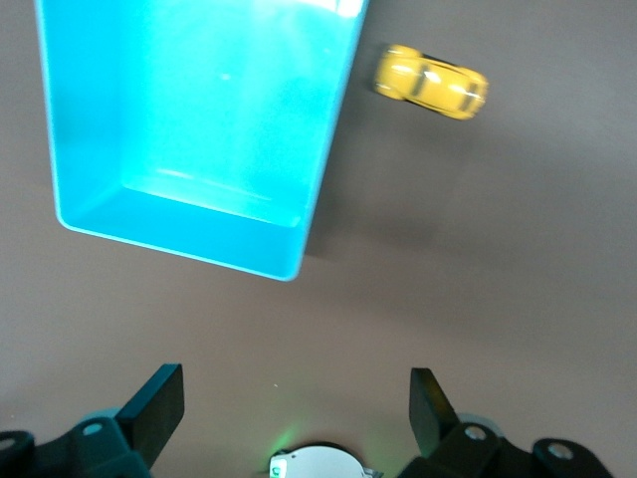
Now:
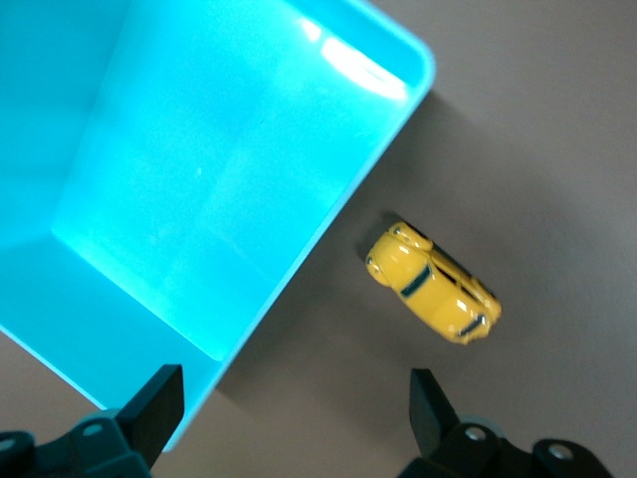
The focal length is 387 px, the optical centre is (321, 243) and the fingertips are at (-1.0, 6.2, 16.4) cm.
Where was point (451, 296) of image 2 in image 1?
[446, 85]
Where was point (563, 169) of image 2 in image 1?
out of view
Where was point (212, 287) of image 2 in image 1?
[269, 167]
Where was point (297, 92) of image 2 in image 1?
out of view
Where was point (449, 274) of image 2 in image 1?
[440, 64]
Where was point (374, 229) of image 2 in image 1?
[374, 62]
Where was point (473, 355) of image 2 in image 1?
[477, 128]
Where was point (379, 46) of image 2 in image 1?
out of view
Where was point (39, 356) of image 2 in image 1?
[170, 250]
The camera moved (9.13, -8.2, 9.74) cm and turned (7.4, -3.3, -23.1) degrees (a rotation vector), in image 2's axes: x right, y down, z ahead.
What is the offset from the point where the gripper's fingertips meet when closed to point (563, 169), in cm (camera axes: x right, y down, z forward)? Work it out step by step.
In image 1: out of view, so can't triangulate
Estimated depth ≈ 25.7 cm
Right of the camera ≈ 16.3 cm
Down from the camera ≈ -4.9 cm
From the fingertips = (right, down, depth) - fingertips = (16.3, -4.9, 25.7) - (-1.0, 6.2, 16.4) = (17.3, -11.1, 9.3) cm
Between the fingers? no
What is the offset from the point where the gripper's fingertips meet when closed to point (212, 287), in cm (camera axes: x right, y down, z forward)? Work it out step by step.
In image 1: (269, 167)
Lens distortion: small
Corrected for the turn = (269, 167) rotated by (-7.4, 3.3, 23.1) degrees = (315, 207)
Disparity in x = 315 - 212 = 103 px
Pixels from centre = 315 - 321 = -6 px
Depth = (focal length · move right - pixels from centre · move ahead) / disparity = (387 · 9.13 - (-6) · 9.74) / 103 = (3533.31 - (-58.44)) / 103 = 3591.75 / 103 = 34.9 cm
Right of the camera = (x - centre x) · depth / focal length = (212 - 321) · 34.9 / 387 = -9.8 cm
Down from the camera = (y - centre y) · depth / focal length = (287 - 243) · 34.9 / 387 = 4.0 cm
From the fingertips = (right, down, depth) - fingertips = (-9.8, 4.0, 34.9) - (-1.0, 6.2, 16.4) = (-8.8, -2.2, 18.5) cm
Between the fingers? no
